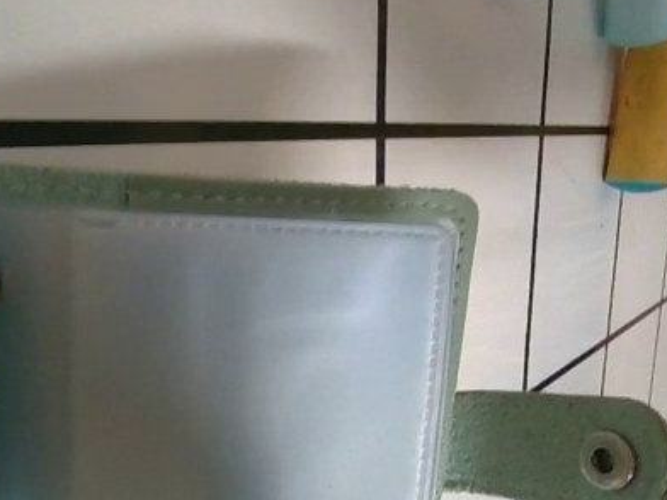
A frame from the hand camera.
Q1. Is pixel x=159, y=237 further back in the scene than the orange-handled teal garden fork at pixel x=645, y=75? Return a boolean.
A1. false

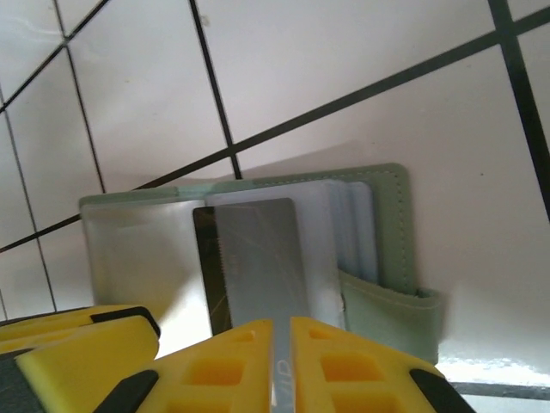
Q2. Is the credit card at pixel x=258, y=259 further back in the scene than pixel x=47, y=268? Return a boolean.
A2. false

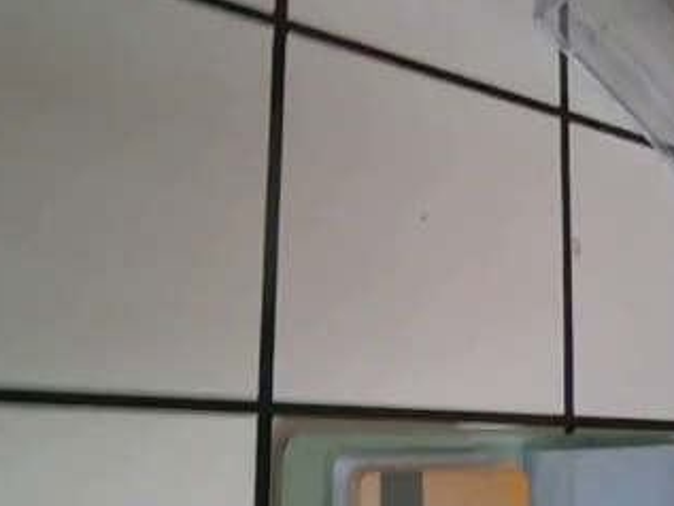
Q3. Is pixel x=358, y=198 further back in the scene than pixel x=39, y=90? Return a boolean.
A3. true

